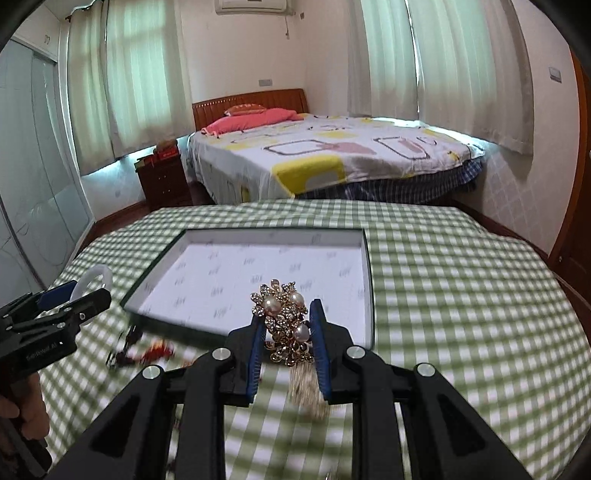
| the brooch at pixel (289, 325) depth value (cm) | 11.2 |
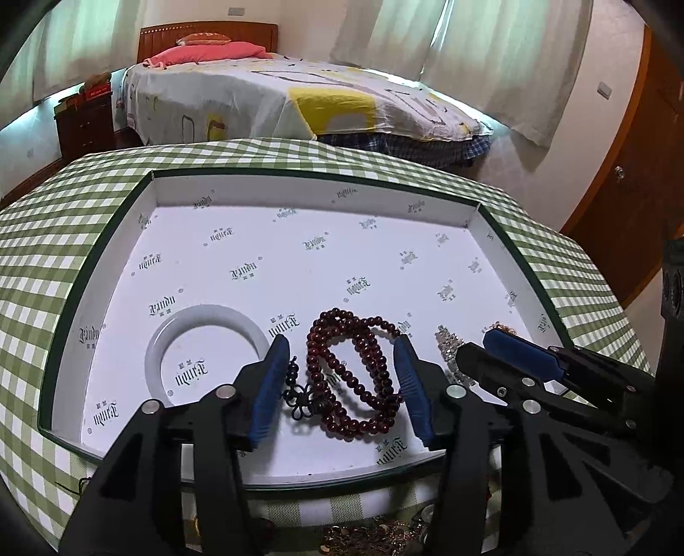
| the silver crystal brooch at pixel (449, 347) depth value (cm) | 15.5 |
